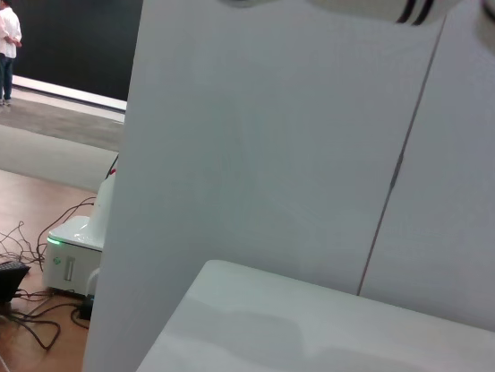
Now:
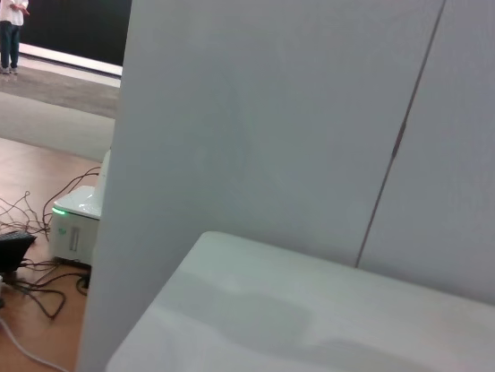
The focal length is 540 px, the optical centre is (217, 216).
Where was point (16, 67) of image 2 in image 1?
[9, 99]
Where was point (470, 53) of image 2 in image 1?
[464, 87]
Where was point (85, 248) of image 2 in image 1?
[80, 278]
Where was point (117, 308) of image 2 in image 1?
[120, 337]
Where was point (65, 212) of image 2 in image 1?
[60, 242]
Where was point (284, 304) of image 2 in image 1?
[290, 330]
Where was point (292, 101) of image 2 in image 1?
[293, 133]
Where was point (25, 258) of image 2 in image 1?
[19, 289]
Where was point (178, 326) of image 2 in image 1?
[189, 353]
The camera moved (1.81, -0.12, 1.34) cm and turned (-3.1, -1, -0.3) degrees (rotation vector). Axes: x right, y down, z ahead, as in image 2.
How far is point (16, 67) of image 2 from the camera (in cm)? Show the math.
Same point in image 1: (9, 99)
Lens distortion: small
With the camera's turn undone = (9, 99) rotated by (3.1, 1, 0.3) degrees = (18, 68)
Shift in x = 18 − 16 = 2 px, too small to triangulate
Estimated depth ≈ 547.7 cm
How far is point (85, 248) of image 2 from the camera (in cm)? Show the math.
Same point in image 1: (80, 278)
Lens distortion: small
With the camera's turn undone = (80, 278) rotated by (3.1, 1, 0.3) degrees = (90, 248)
Shift in x = 90 − 85 = 5 px, too small to triangulate
Estimated depth ≈ 210.3 cm
